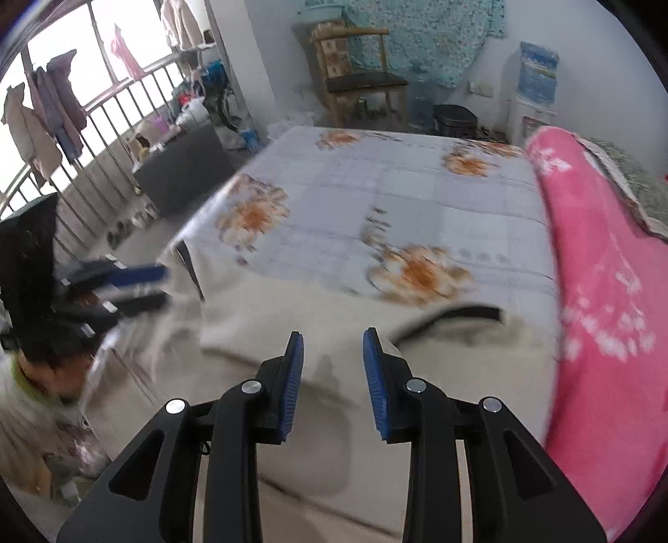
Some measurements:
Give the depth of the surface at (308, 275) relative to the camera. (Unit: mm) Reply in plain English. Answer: It's about 302 millimeters away.
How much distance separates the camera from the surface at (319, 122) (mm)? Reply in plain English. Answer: I'd say 1435 millimeters.
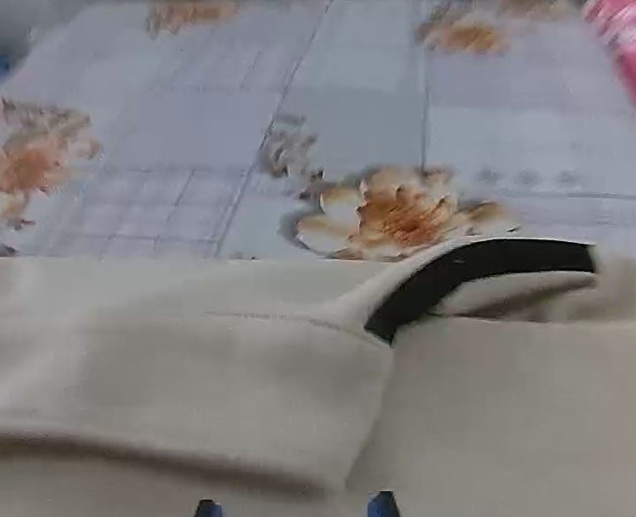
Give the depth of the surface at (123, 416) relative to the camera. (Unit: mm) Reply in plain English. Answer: It's about 185 millimeters away.
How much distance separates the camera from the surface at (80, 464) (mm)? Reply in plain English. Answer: I'd say 192 millimeters.
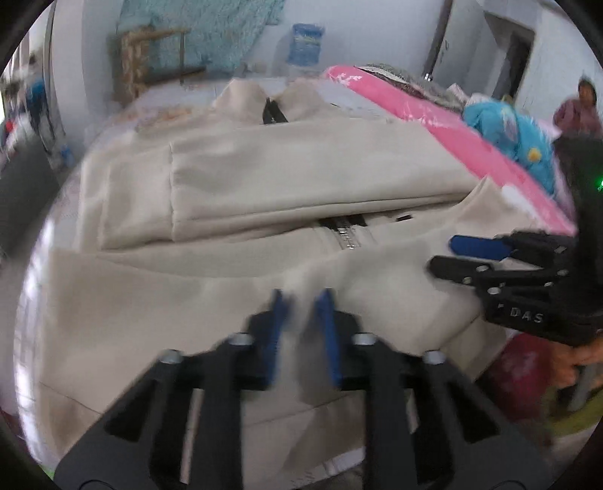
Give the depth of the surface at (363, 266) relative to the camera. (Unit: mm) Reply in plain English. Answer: It's about 152 millimeters away.
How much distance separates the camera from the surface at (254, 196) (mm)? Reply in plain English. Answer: I'd say 175 millimeters.
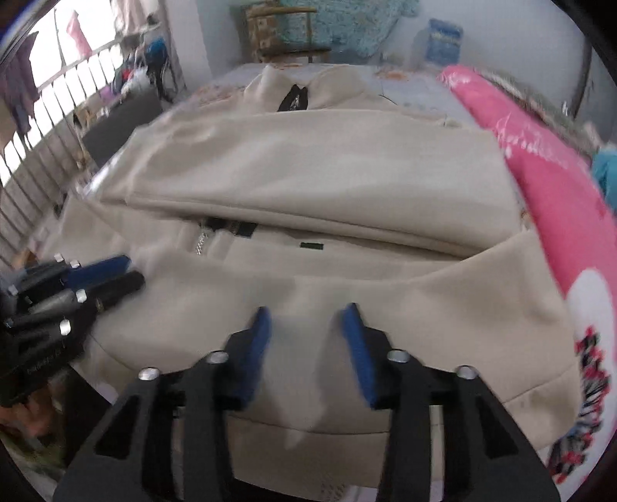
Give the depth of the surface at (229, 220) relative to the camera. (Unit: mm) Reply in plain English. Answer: It's about 163 millimeters away.
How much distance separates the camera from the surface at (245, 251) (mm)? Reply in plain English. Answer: I'd say 143 millimeters.
